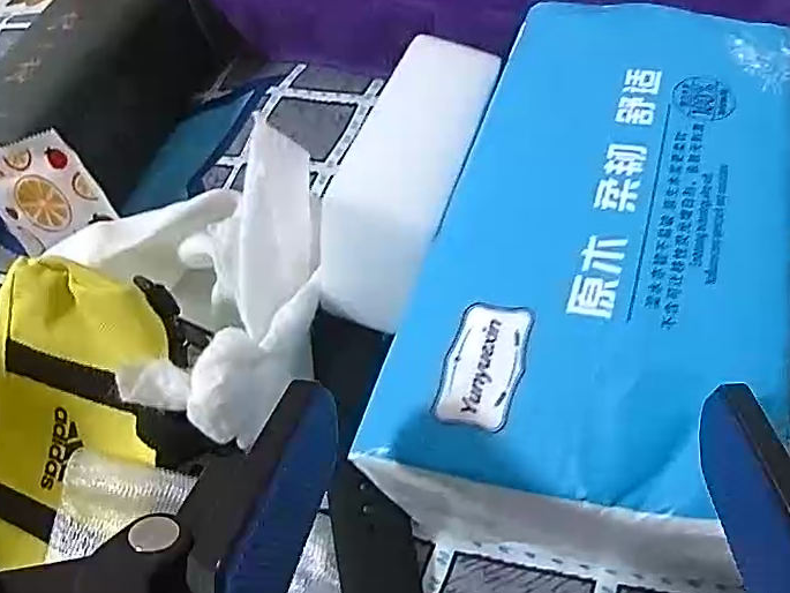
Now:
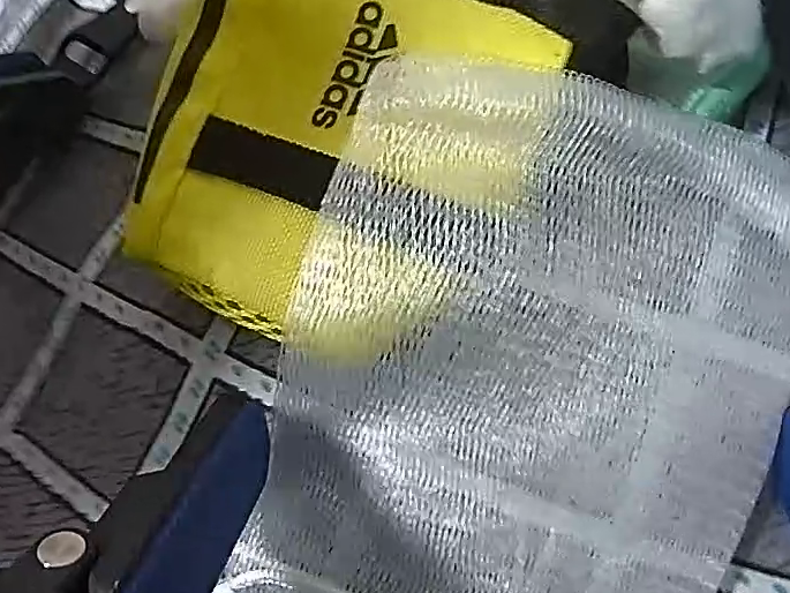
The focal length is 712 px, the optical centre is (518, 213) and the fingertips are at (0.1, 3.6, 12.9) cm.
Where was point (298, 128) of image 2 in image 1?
[35, 489]
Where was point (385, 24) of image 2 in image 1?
[69, 422]
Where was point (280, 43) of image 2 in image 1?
[20, 434]
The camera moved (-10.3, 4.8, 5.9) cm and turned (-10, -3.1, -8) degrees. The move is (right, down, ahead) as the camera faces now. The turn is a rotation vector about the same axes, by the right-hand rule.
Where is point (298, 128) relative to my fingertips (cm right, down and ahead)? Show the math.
Same point in image 1: (35, 489)
Lens distortion: too large to triangulate
Depth ~ 12.4 cm
Right of the camera ~ -4.0 cm
Down from the camera ~ -1.5 cm
Offset = (right, down, depth) - fingertips = (-4.0, -1.5, 12.4) - (0.1, 3.6, 12.9) = (-4.1, -5.1, -0.5) cm
Between the fingers? no
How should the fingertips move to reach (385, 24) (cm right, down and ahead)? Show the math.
Same point in image 1: (69, 422)
Lens distortion: too large to triangulate
Depth ~ 12.9 cm
Right of the camera = (x - centre x) * depth / focal length = (385 - 518) * 12.9 / 712 = -2.4 cm
Down from the camera = (y - centre y) * depth / focal length = (24 - 213) * 12.9 / 712 = -3.4 cm
Offset = (right, down, depth) - fingertips = (-2.4, -3.4, 12.9) - (0.1, 3.6, 12.9) = (-2.5, -7.0, 0.0) cm
Between the fingers? no
